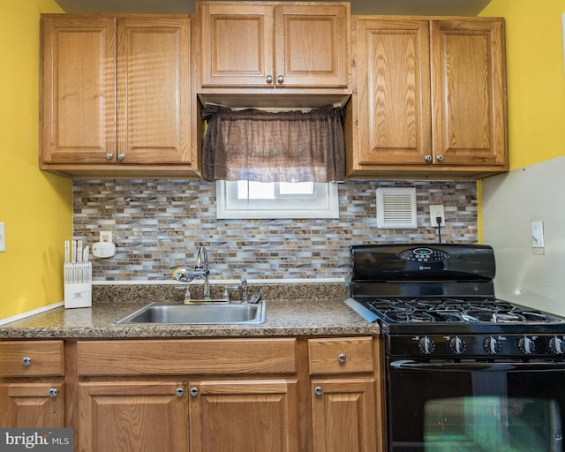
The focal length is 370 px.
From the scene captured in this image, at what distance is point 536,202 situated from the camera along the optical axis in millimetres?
1663

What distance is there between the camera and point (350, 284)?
6.48ft

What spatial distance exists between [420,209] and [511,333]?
0.89 m

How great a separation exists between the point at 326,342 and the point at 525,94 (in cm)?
145

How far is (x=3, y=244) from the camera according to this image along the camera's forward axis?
152 cm

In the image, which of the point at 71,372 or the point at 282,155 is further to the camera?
the point at 282,155

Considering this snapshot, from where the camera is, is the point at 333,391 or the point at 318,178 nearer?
the point at 333,391

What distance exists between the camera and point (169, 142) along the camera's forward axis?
1747 millimetres

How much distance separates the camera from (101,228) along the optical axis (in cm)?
205

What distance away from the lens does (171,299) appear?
2023mm

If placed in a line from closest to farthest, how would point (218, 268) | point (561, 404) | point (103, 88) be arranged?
point (561, 404)
point (103, 88)
point (218, 268)

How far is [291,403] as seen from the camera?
1434 millimetres

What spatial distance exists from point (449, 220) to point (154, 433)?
71.4 inches

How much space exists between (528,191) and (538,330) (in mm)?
671

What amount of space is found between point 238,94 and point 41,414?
62.0 inches

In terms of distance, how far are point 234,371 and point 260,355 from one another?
0.12 m

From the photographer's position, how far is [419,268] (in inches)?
76.0

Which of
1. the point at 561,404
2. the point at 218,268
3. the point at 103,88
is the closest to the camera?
the point at 561,404

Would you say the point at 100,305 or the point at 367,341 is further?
the point at 100,305

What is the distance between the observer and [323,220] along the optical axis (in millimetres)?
2092

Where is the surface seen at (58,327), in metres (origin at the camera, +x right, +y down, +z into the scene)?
(-0.87, 0.40, 1.44)

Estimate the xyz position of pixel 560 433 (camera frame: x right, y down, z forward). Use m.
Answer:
(1.02, 0.76, 1.36)

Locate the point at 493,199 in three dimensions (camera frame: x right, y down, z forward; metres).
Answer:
(1.14, -0.14, 1.99)
